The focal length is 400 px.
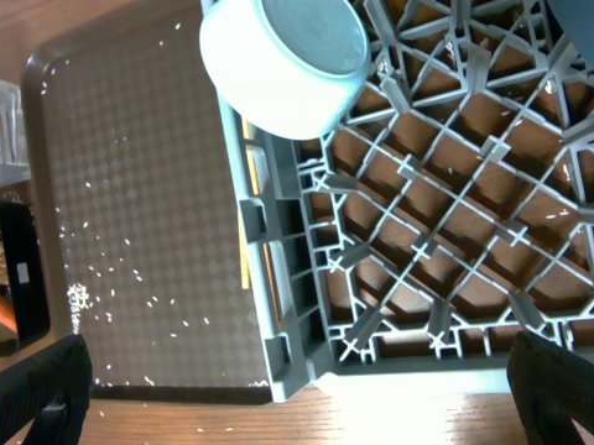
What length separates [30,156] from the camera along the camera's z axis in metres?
0.474

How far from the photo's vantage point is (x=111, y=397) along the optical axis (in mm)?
456

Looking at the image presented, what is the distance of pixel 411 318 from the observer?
32.6 centimetres

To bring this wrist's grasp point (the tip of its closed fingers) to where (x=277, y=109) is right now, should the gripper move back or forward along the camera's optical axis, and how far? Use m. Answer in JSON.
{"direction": "forward", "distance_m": 0.153}

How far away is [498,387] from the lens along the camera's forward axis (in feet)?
0.935

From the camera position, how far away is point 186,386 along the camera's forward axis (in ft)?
1.370

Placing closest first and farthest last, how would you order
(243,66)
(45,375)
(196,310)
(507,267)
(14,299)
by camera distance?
(45,375) → (243,66) → (507,267) → (196,310) → (14,299)

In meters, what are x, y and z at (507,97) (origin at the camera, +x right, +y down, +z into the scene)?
(0.154, -0.091, 0.287)

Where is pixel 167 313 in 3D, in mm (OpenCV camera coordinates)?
(-135, 95, 421)

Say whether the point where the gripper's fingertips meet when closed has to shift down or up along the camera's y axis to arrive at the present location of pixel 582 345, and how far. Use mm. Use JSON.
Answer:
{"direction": "down", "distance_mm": 53}

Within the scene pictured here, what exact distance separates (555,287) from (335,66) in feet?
0.720

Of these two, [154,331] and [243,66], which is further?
[154,331]

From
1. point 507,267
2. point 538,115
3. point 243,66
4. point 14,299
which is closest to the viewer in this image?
point 243,66

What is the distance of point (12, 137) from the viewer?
1.500ft

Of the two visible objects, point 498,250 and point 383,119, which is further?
point 383,119

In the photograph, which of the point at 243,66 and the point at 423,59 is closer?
the point at 243,66

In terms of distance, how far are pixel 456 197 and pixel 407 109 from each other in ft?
0.252

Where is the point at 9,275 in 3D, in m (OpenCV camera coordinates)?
(-0.325, 0.059, 0.456)

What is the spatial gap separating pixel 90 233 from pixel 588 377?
0.480 m

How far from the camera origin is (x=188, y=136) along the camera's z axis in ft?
1.310

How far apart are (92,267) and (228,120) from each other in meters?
0.289

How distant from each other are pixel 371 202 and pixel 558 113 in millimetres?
144

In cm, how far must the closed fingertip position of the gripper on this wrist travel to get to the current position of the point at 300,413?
31.3

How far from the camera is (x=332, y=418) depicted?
0.361 metres

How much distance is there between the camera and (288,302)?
0.296m

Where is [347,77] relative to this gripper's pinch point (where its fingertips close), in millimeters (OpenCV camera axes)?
(30, -126, 156)

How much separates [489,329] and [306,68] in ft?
0.751
